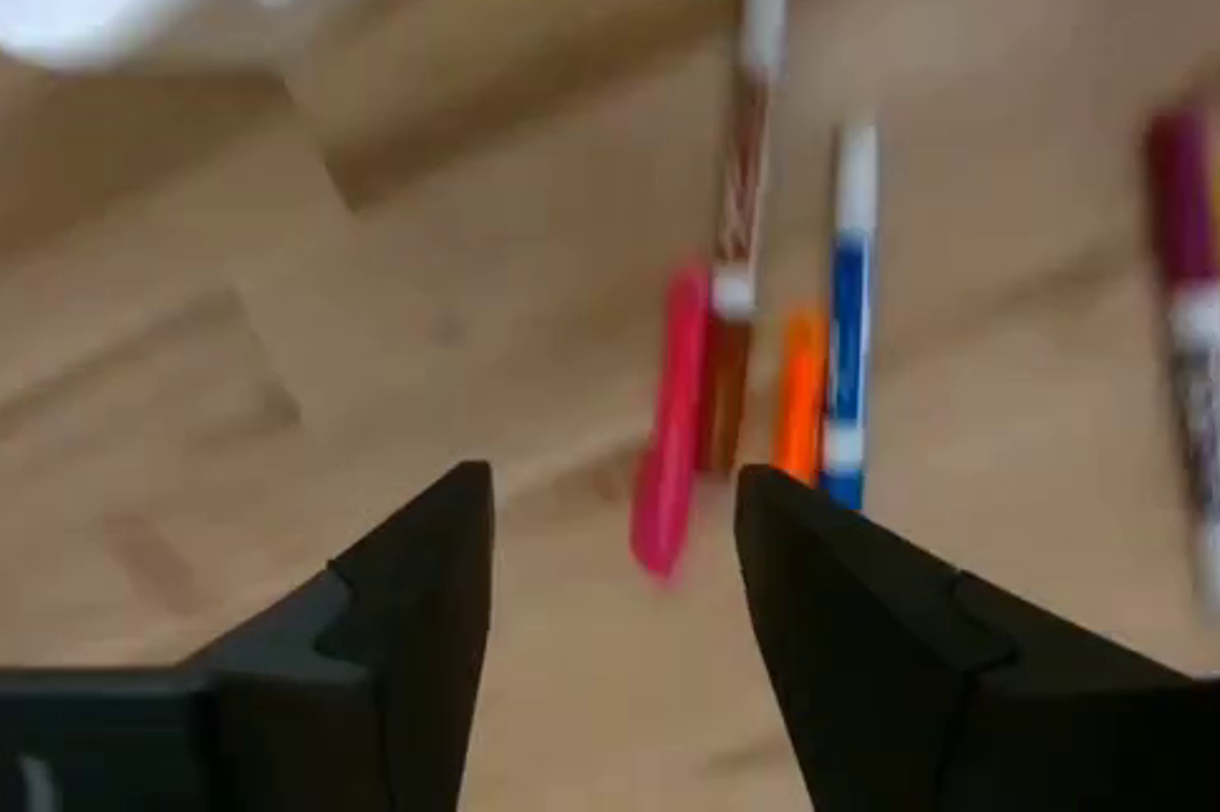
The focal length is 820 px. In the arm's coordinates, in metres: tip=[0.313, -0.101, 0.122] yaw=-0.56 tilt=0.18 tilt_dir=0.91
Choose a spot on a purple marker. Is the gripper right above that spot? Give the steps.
Purple marker: at (1178, 142)
Where the gripper would land: (584, 362)
Gap right in the image ≈ 0.149 m
Gap up in the image ≈ 0.058 m
Image right, in the arm's axes = (cos(yaw), sin(yaw)) = (cos(-0.56), sin(-0.56)) = (0.847, -0.531)
Image up, in the arm's axes = (-sin(yaw), cos(yaw)) = (0.531, 0.847)
Move = gap right * image right + gap up * image up = 0.149 * (0.847, -0.531) + 0.058 * (0.531, 0.847) = (0.157, -0.030) m
New position = tip + move = (0.313, -0.101) + (0.157, -0.030) = (0.470, -0.131) m
Distance to move = sqrt(0.157^2 + (-0.030)^2) = 0.160 m
Lined up (within 0.02 m)? 0.160 >= 0.02, so no
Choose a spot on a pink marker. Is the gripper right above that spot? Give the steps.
Pink marker: at (661, 505)
Where the gripper would land: (584, 362)
Gap right in the image ≈ 0.021 m
Gap up in the image ≈ -0.039 m
Image right, in the arm's axes = (cos(yaw), sin(yaw)) = (cos(-0.56), sin(-0.56)) = (0.847, -0.531)
Image up, in the arm's axes = (-sin(yaw), cos(yaw)) = (0.531, 0.847)
Move = gap right * image right + gap up * image up = 0.021 * (0.847, -0.531) + (-0.039) * (0.531, 0.847) = (-0.003, -0.044) m
New position = tip + move = (0.313, -0.101) + (-0.003, -0.044) = (0.310, -0.145) m
Distance to move = sqrt((-0.003)^2 + (-0.044)^2) = 0.044 m
Lined up (within 0.02 m)? 0.044 >= 0.02, so no
